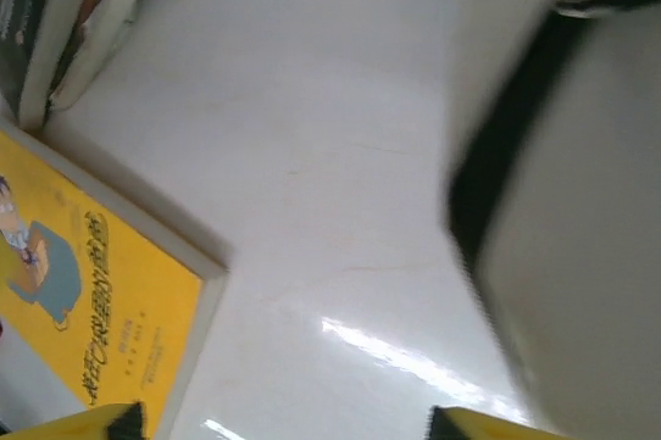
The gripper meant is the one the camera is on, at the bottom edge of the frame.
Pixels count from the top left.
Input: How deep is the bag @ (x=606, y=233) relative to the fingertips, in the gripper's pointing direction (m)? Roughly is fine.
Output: Roughly 0.06 m ahead of the tips.
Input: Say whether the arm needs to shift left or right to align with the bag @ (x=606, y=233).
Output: right
